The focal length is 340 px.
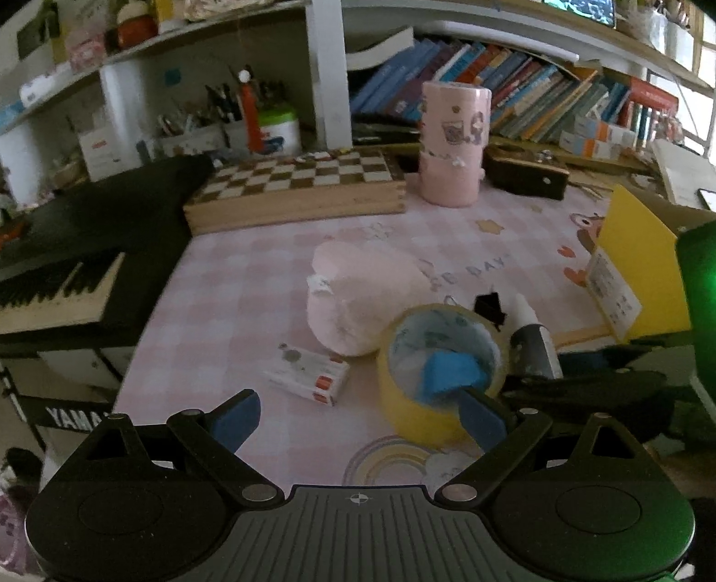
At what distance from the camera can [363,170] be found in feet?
1.387

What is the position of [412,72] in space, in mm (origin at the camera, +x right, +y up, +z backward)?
(92, 378, -500)

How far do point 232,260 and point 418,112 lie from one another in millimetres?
411

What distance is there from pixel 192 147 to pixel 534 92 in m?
0.677

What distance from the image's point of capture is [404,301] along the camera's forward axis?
23.4 cm

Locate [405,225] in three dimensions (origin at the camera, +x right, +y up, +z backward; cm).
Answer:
(5.6, 7.8, -39.9)

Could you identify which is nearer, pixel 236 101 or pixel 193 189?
pixel 193 189

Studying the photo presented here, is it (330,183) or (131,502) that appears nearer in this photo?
(131,502)

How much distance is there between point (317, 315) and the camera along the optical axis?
0.229 m

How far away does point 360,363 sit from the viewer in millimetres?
250

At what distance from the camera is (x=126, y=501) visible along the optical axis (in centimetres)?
4.6

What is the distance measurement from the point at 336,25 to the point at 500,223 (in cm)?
35.8

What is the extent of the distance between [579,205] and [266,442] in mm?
533

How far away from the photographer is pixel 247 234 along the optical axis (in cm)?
40.5

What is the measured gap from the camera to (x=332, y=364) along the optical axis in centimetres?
23.3

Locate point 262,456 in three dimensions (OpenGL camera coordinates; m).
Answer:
(-0.062, -0.106, -0.196)

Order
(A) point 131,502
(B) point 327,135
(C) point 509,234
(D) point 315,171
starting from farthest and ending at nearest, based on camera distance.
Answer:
(B) point 327,135 > (D) point 315,171 > (C) point 509,234 > (A) point 131,502

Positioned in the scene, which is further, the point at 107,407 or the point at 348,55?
the point at 107,407

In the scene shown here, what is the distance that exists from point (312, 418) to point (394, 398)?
0.064 meters

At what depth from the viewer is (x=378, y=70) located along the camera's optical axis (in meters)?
0.500

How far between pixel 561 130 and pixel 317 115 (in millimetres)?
487

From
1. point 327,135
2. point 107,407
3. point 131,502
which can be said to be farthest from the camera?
point 107,407

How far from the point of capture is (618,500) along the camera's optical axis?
43 mm
